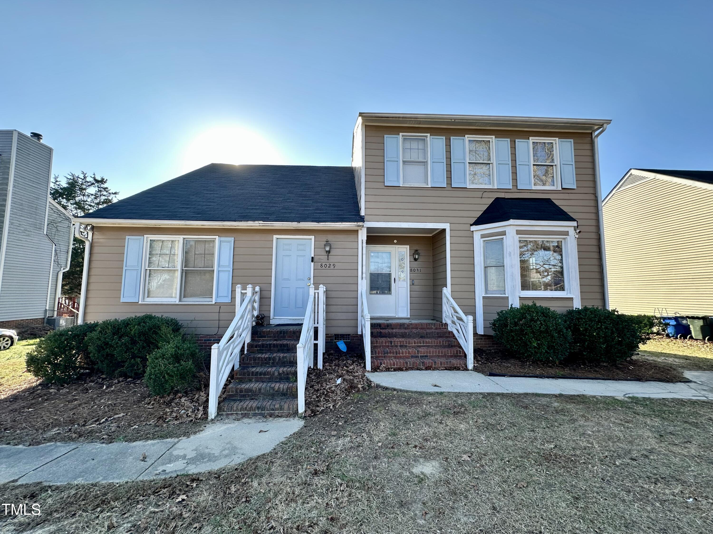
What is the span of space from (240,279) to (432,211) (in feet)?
17.3

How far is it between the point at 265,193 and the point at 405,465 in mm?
7758

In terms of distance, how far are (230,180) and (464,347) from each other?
27.2 feet

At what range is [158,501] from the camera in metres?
2.41

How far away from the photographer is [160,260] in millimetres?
7297

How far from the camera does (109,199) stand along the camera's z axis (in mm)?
21625

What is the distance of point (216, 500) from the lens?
2400 millimetres

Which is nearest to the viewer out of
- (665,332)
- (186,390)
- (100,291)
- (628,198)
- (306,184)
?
(186,390)

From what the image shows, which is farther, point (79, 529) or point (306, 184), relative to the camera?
point (306, 184)

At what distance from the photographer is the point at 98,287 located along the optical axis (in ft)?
23.2

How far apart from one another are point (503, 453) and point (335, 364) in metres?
3.59

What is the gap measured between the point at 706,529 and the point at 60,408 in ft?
24.6

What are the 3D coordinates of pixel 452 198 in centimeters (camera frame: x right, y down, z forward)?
(260, -185, 793)

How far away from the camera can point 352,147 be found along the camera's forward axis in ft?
36.3

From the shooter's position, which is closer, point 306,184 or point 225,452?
point 225,452

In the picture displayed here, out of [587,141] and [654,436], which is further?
[587,141]

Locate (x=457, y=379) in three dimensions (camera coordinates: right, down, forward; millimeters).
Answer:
(1884, 2087, 5445)

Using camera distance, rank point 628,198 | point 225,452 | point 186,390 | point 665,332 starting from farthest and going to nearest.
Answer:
point 628,198 > point 665,332 > point 186,390 > point 225,452

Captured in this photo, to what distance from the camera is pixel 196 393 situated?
4.74 m

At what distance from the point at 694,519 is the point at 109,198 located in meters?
29.2

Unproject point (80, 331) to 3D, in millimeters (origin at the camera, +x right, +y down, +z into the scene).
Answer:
(-5416, 1263, 5758)

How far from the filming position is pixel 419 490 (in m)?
2.49

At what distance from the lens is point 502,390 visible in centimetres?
491
